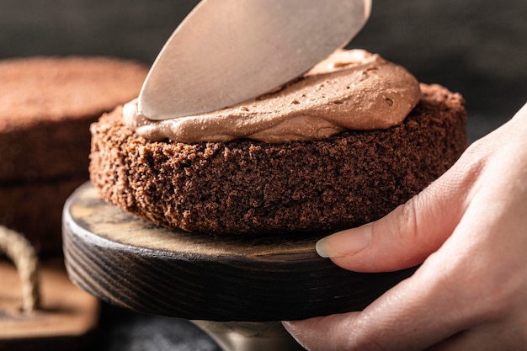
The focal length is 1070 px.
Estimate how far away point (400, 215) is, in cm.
37.8
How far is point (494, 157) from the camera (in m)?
0.36
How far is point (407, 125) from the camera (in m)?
0.40
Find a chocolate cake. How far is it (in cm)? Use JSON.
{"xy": [279, 172], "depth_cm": 38.1}
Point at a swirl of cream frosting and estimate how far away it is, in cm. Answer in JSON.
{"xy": [302, 105], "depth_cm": 38.6}
